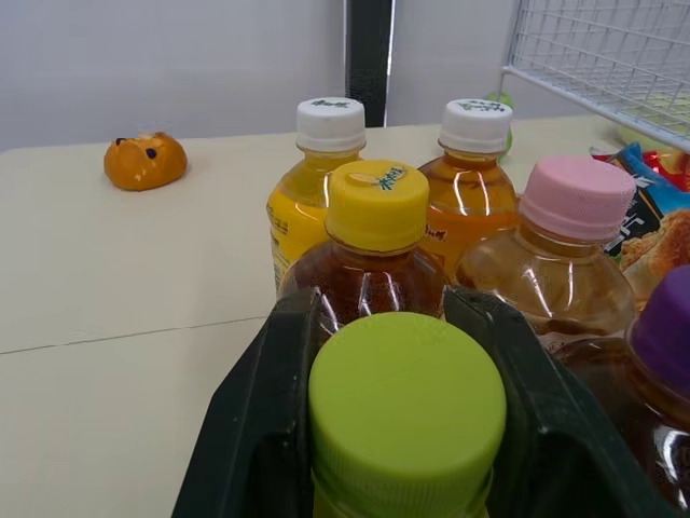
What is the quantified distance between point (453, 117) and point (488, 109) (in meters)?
0.016

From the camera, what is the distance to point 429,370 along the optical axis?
67mm

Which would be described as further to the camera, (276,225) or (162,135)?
(162,135)

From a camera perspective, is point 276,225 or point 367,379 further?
point 276,225

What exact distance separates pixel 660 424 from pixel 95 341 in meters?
0.299

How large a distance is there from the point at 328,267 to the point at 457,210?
0.084m

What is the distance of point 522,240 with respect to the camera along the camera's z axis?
0.464ft

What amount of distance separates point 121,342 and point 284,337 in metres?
0.251

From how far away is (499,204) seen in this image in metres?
0.189

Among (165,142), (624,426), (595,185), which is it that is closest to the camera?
(624,426)

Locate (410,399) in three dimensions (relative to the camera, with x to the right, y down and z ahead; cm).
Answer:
(0.9, 2.1, 6.3)

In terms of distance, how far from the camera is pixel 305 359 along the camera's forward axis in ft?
0.221

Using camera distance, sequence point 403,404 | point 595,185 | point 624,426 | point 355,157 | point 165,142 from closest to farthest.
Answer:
point 403,404 → point 624,426 → point 595,185 → point 355,157 → point 165,142

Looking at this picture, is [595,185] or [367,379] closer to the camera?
[367,379]

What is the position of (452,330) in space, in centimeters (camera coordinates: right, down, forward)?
(1.8, 1.2, 7.4)

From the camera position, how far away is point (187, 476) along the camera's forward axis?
53 mm

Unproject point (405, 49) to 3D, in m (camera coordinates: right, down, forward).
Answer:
(0.101, -0.370, 0.738)

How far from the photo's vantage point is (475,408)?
0.062 meters

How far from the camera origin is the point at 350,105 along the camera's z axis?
18.2cm

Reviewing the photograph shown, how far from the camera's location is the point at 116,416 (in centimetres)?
23.1

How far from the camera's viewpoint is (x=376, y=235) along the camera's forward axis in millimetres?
115

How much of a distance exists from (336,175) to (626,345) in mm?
83

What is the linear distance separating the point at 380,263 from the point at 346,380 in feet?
0.197
